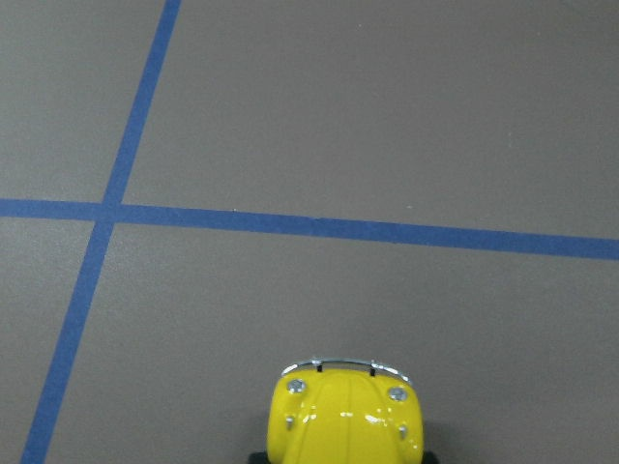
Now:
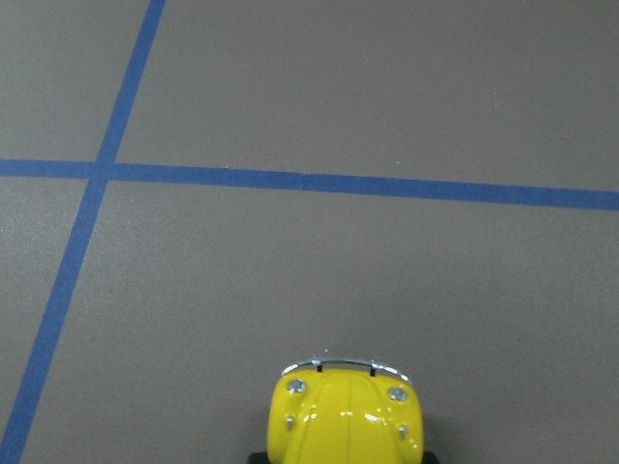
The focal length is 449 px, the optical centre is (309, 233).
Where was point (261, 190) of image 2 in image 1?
[271, 236]
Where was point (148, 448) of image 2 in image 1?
out of view
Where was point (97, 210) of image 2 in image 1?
[103, 254]
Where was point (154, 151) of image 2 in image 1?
[161, 192]
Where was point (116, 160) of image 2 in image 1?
[123, 202]
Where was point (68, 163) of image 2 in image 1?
[73, 204]
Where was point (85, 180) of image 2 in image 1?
[91, 222]
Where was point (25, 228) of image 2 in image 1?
[31, 273]
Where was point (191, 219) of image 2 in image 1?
[199, 266]
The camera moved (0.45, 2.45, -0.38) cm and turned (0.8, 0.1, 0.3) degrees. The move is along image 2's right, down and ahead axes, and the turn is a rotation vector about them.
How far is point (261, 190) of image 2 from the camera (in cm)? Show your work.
In image 1: (271, 236)
Lens distortion: small
With the camera's turn undone = (271, 236) rotated by (-0.8, -0.1, -0.3) degrees = (270, 242)
Shift in y = 242 - 190 = 52 px
Pixels from centre = 242 - 233 = 9 px
Depth = (focal length * move down - pixels from centre * move ahead) / shift = (449 * 2.45 - 9 * (-0.38)) / 52 = (1100.05 - (-3.42)) / 52 = 1103.47 / 52 = 21.2 cm
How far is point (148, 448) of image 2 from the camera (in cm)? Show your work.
In image 1: out of view, so can't triangulate
Depth: about 17.3 cm
